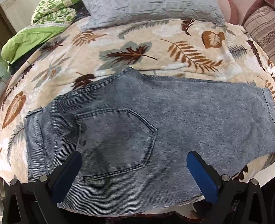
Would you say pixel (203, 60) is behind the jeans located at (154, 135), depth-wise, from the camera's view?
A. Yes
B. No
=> A. Yes
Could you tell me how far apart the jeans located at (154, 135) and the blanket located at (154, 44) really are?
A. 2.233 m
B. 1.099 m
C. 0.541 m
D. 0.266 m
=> D. 0.266 m
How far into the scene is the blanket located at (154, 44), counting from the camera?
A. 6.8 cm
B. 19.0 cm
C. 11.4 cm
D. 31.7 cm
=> D. 31.7 cm
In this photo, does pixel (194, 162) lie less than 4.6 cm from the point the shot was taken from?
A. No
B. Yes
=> A. No
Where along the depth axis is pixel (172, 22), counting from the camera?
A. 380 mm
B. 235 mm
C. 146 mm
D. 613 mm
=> A. 380 mm
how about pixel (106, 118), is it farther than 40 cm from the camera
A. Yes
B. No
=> B. No
